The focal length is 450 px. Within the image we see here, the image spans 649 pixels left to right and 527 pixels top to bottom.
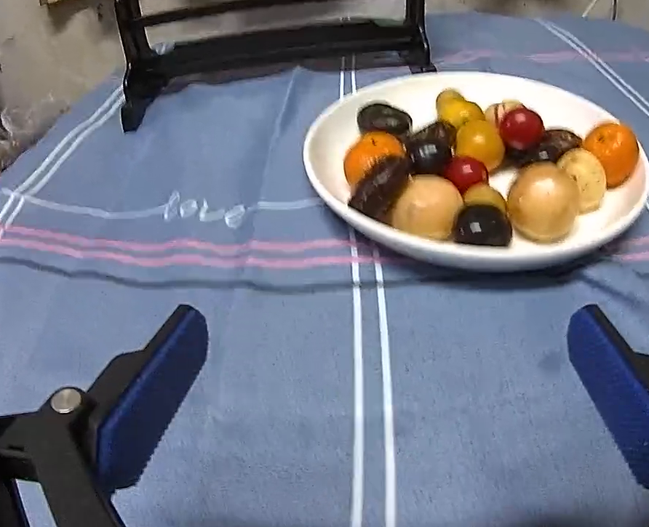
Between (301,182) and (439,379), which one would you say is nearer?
(439,379)

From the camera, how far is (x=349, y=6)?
100.2 centimetres

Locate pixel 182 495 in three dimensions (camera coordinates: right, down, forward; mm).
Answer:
(-65, 105, 174)

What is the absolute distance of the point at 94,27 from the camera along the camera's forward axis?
105.7 centimetres

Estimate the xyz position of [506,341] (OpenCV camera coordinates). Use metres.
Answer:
(0.092, 0.043, 0.216)

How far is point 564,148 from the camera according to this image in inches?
11.39

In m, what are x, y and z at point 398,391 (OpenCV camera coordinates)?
(0.034, 0.062, 0.207)

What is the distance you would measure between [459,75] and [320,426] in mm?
340

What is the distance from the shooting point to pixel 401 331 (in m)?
0.23

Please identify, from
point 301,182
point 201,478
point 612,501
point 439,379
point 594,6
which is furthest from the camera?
point 594,6

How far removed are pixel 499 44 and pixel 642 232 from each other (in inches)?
14.17

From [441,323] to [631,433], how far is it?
0.16 metres

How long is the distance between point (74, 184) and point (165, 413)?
13.56 inches

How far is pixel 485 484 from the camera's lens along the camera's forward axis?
0.542 ft

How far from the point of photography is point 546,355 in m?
0.20

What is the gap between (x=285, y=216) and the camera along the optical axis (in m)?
0.30

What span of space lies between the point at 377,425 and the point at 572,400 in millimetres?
93

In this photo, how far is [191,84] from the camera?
0.51 meters

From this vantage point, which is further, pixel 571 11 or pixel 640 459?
pixel 571 11

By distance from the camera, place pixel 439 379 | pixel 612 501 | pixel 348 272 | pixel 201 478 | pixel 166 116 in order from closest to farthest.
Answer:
pixel 612 501 → pixel 201 478 → pixel 439 379 → pixel 348 272 → pixel 166 116

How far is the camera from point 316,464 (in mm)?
184

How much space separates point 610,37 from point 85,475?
0.71 metres

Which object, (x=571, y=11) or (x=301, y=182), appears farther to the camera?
(x=571, y=11)
